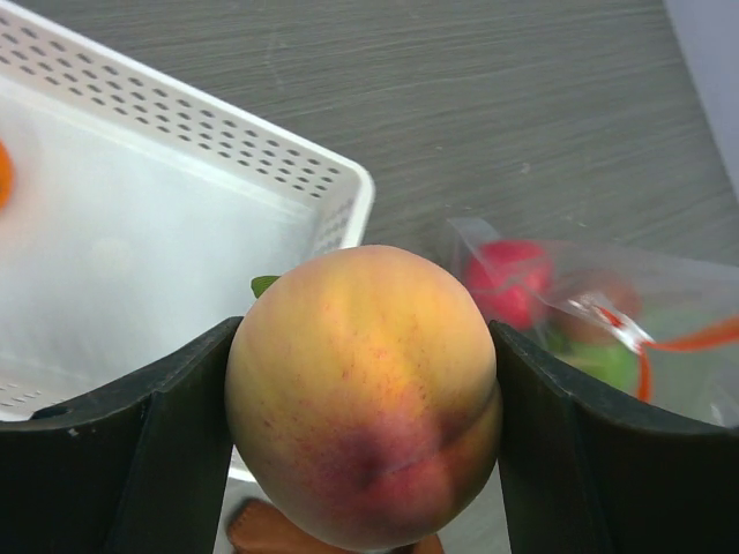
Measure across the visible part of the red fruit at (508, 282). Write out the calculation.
Physical size ≈ 6.8 cm
Edges: (464, 275), (545, 289)
Apparent size = sqrt((545 - 464)^2 + (289 - 275)^2) = 82 px
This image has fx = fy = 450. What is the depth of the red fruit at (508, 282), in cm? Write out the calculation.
Depth = focal length * physical size / apparent size = 450 * 6.8 / 82 = 37.3 cm
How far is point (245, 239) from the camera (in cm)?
35.3
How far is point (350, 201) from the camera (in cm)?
31.1
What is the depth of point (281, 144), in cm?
29.7
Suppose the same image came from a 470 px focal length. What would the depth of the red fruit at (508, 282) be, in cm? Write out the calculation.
Depth = focal length * physical size / apparent size = 470 * 6.8 / 82 = 39.0 cm
